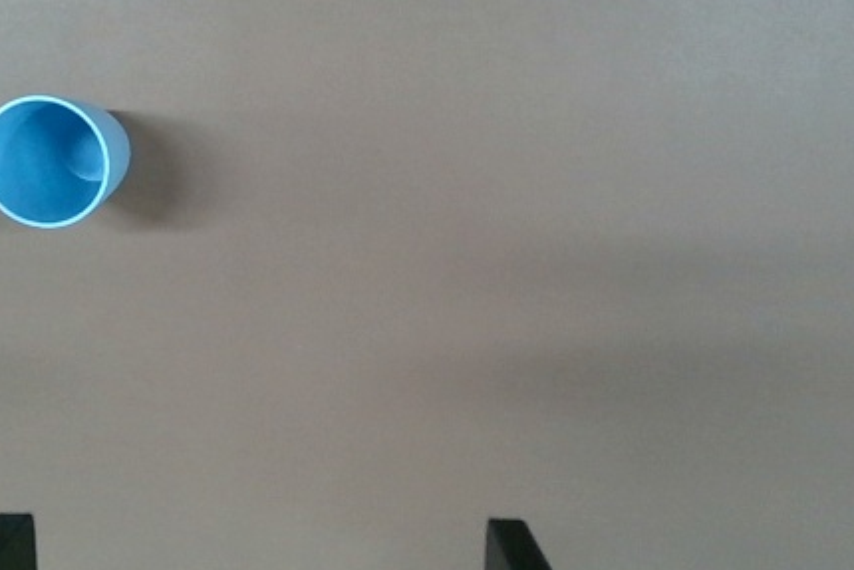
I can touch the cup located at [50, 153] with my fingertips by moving 17.1 cm left, 8.7 cm up and 38.1 cm forward.
